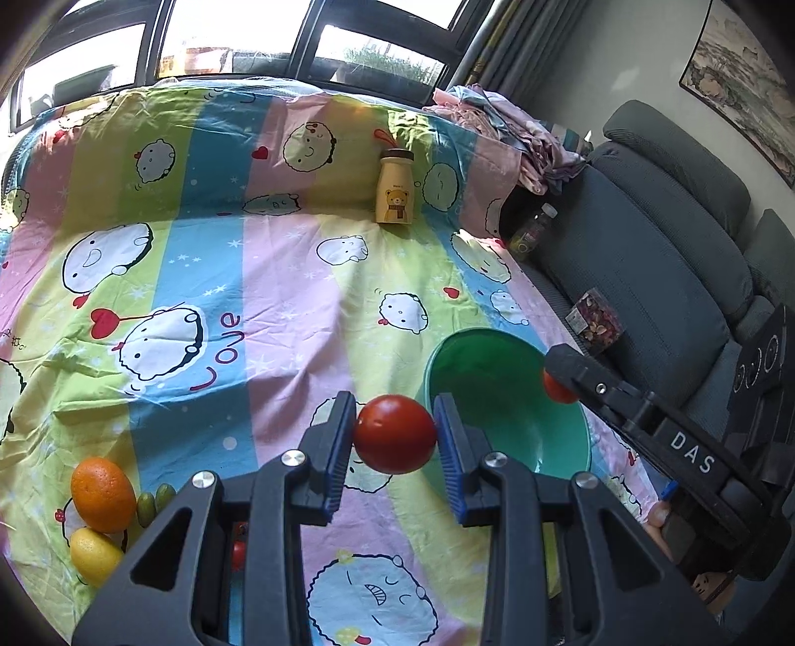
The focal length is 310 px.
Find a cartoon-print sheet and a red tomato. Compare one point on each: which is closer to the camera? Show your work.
Cartoon-print sheet: at (199, 274), depth ≈ 31.3 cm
Red tomato: at (396, 431), depth ≈ 9.7 cm
Comparison: 9.7 < 31.3
Answer: red tomato
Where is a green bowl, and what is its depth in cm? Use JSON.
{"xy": [490, 371], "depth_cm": 35.7}
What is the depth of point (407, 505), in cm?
23.8
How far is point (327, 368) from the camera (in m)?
0.288
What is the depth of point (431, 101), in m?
1.141
